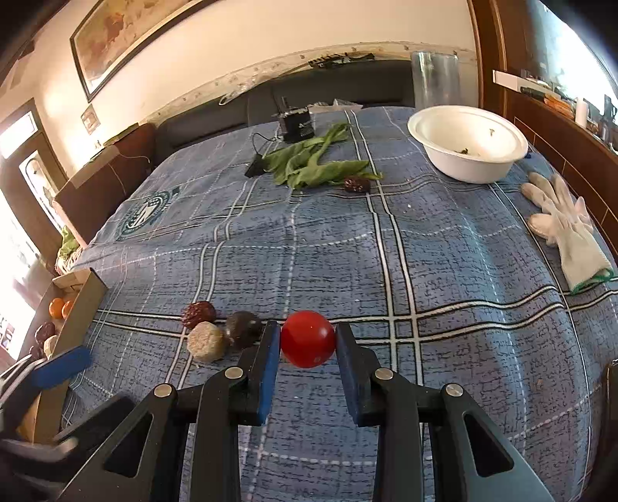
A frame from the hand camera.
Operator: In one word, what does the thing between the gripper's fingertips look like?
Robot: Tomato
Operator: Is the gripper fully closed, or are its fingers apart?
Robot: The gripper is partly open, with its fingers apart around an object.
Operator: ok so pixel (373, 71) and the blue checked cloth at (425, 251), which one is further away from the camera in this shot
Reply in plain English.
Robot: Of the two, pixel (373, 71) and the blue checked cloth at (425, 251), the farther is pixel (373, 71).
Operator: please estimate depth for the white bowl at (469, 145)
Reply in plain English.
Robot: The distance between the lens and the white bowl at (469, 145) is 0.227 m.
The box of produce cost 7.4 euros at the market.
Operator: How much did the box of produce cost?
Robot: The box of produce cost 7.4 euros.
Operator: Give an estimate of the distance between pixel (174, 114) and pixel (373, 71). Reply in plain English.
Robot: The 3D distance between pixel (174, 114) and pixel (373, 71) comes to 1.416 m.
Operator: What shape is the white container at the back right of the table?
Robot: Round and open-topped
